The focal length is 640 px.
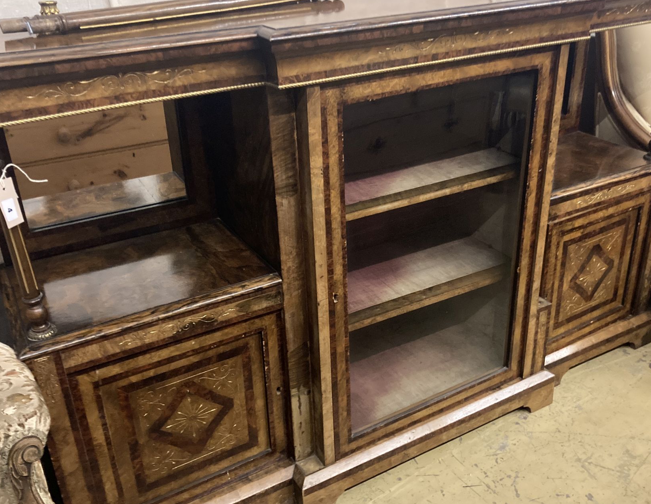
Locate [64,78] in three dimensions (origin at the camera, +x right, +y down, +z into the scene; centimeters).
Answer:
(-34, -22, 83)

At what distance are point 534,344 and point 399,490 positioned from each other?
18.2 inches

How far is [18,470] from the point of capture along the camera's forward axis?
824 mm

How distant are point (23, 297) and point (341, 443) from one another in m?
0.68

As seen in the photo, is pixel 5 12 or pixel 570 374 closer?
pixel 5 12

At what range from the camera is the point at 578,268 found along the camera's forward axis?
154 cm

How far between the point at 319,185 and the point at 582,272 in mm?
836

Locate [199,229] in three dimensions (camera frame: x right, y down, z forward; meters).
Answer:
(-0.25, -0.05, 1.29)

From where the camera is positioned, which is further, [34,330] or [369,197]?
[369,197]

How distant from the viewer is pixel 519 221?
132 cm

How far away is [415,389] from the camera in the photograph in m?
1.41

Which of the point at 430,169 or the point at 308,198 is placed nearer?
the point at 308,198

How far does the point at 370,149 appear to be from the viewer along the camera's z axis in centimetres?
125

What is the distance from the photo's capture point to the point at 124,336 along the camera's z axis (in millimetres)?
1020

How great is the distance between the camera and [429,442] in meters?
1.42

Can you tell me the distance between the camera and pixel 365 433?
52.1 inches

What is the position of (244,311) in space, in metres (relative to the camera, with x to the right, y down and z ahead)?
(-0.14, 0.10, 1.11)

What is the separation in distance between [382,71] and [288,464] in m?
0.79

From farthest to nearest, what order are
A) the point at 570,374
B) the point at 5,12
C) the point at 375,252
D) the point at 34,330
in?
the point at 570,374, the point at 375,252, the point at 5,12, the point at 34,330

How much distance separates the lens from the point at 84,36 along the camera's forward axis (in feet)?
3.06

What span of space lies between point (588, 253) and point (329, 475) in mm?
808

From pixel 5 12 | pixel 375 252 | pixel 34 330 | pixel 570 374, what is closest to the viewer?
pixel 34 330

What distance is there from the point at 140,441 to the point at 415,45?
2.68 ft
